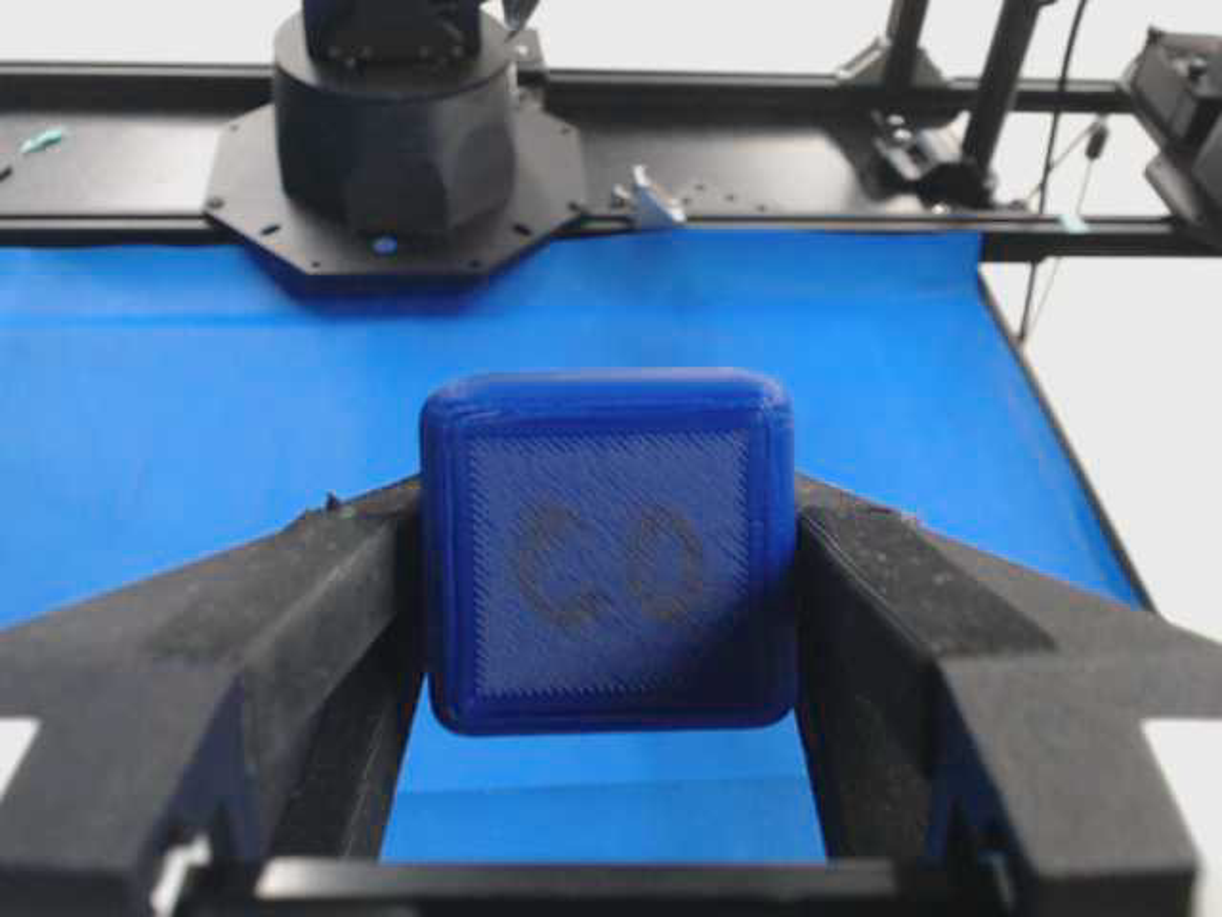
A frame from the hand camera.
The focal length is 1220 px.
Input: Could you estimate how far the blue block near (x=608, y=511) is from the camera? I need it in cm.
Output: 13.7 cm.
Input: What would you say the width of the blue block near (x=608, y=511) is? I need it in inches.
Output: 1.6 in.
